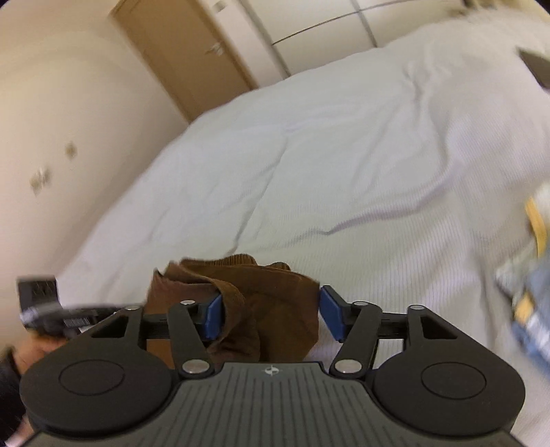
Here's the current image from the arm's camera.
Query: Give the pixel coordinates of the bed.
Result: x=343, y=154
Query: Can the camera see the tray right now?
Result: no
Query: Tell me the distance from the viewpoint to the spot at pixel x=341, y=201. (Unit: centimeters) Digits only.
Result: 35.5
Query: what depth is the spot at pixel x=390, y=219 at
(Unit: centimeters) Digits only.
Result: 28.1
